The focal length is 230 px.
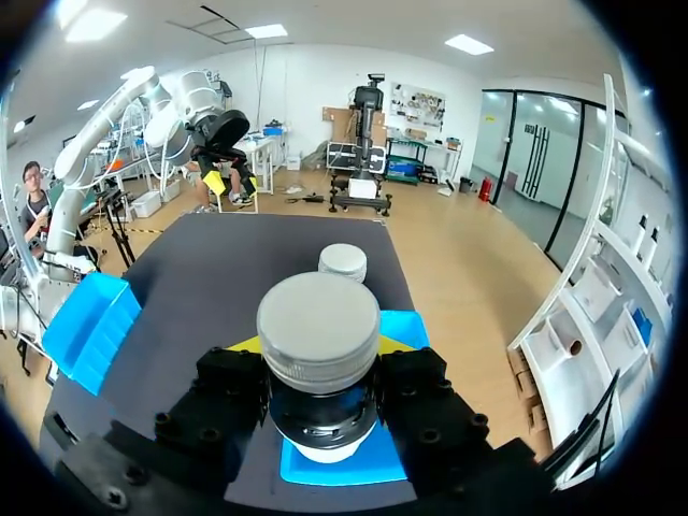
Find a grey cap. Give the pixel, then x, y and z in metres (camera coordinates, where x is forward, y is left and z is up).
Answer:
[319, 326], at (0.061, 0.003, -0.021)

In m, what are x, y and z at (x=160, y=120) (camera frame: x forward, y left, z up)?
(0.354, 0.398, 0.305)

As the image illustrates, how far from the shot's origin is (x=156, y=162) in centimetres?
343.7

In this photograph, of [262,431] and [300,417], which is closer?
[300,417]

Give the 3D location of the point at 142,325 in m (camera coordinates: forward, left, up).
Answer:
(0.301, 0.354, -0.140)

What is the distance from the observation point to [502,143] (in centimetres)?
284.0

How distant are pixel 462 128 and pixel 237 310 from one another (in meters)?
4.87

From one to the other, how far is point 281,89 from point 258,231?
4001 millimetres

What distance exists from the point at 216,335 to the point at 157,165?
5042 millimetres

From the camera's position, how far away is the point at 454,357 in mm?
1071

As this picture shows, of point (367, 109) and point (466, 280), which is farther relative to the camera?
point (367, 109)

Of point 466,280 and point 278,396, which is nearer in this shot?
point 278,396

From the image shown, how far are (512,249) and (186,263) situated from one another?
2.96m

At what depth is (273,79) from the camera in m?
3.18

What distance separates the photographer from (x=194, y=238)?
1.826 feet

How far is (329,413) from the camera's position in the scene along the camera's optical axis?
0.237 feet

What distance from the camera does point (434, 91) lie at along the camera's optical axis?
315.3cm

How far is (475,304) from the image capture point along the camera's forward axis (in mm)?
1412
